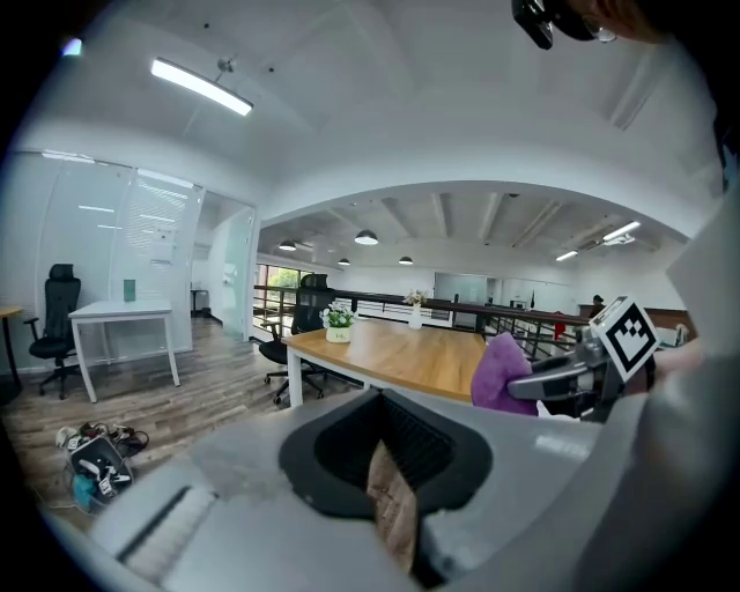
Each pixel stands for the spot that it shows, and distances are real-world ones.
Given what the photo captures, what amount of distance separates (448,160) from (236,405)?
9.724 feet

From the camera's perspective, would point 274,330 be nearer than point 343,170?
Yes

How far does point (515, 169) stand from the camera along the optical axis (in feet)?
3.632

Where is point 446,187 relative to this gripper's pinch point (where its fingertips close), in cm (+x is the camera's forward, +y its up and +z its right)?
(136.2, 115.6, 71.0)

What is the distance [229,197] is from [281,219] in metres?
0.949

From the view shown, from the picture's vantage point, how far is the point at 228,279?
2857 millimetres

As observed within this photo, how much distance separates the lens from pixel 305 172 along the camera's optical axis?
229.3 centimetres

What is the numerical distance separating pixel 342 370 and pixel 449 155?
2.072m

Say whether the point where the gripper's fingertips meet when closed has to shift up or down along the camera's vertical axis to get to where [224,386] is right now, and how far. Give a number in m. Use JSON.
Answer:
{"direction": "down", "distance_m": 0.793}

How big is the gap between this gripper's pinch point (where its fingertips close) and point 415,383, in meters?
0.480

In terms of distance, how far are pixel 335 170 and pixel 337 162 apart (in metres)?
0.151

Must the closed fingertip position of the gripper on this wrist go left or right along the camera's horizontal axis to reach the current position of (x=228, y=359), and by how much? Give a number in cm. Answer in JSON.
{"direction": "left", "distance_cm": 193.6}

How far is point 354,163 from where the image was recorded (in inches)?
73.93

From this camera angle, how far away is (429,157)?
4.805 ft

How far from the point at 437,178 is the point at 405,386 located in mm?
1788

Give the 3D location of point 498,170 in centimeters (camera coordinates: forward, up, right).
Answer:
(117.7, 118.9, 114.7)

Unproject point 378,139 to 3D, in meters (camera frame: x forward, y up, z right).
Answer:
(1.726, 2.010, 0.060)

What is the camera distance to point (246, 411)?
3.524ft

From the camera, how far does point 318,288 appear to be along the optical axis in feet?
5.744

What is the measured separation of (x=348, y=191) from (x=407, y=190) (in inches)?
28.24

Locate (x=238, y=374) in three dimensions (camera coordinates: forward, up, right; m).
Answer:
(1.572, -0.830, -1.505)

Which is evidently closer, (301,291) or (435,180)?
(435,180)

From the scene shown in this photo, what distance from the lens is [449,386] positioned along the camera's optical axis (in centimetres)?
49.7

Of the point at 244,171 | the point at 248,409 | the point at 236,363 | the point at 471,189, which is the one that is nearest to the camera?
the point at 248,409

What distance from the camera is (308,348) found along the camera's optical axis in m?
0.741

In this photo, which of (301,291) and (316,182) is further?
(316,182)

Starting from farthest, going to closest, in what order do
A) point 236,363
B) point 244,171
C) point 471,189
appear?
point 244,171
point 236,363
point 471,189
